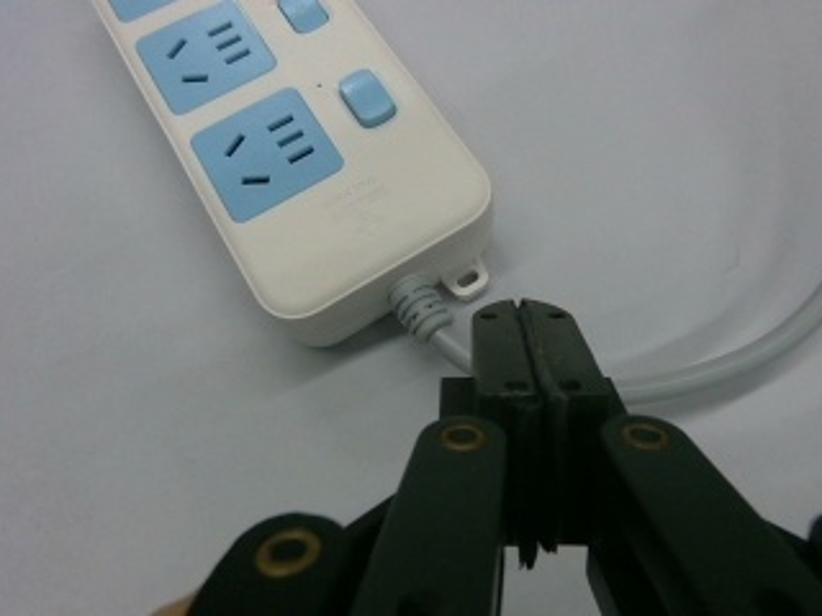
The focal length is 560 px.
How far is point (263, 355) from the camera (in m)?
0.168
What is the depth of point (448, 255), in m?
0.155
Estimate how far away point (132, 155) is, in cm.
19.2
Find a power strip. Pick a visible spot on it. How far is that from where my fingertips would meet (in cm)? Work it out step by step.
Where the fingertips would meet: at (520, 345), depth ≈ 11.4 cm
Power strip: at (337, 175), depth ≈ 15.4 cm
Ahead = object depth - fingertip depth = 15.4 - 11.4 = 4.0 cm
Right of the fingertips ≈ -4.7 cm
Down from the fingertips ≈ -4.4 cm
Distance = sqrt(ahead^2 + right^2 + down^2) = sqrt(4.0^2 + (-4.7)^2 + (-4.4)^2) = 7.6 cm
